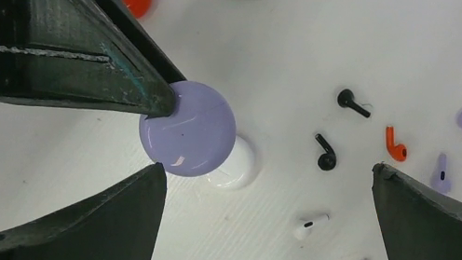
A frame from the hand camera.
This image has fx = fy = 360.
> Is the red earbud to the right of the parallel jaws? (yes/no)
Yes.
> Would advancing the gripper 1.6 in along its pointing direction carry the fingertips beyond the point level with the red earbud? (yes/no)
No.
